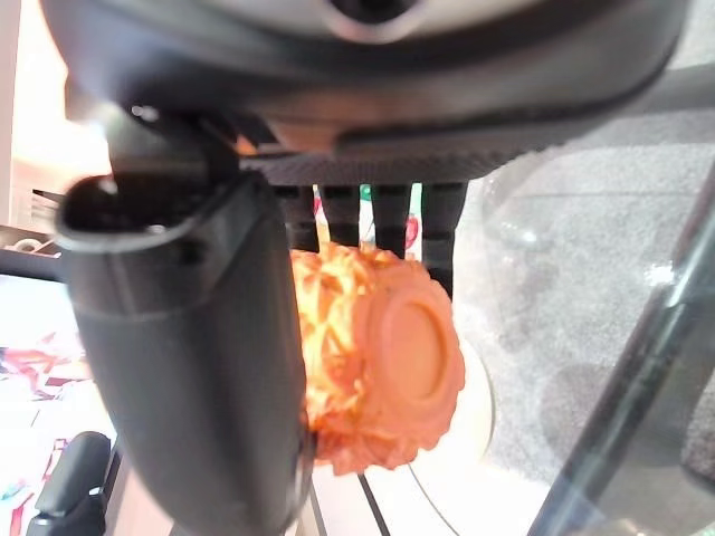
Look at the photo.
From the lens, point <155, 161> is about 44mm away.
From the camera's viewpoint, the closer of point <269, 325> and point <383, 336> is point <269, 325>.
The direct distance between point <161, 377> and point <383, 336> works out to 63mm.
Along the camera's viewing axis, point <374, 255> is 113mm out.
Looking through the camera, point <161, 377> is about 45mm away.
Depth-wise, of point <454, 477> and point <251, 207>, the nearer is point <251, 207>.
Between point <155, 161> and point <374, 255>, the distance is 77mm.
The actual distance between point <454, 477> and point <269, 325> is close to 421mm.
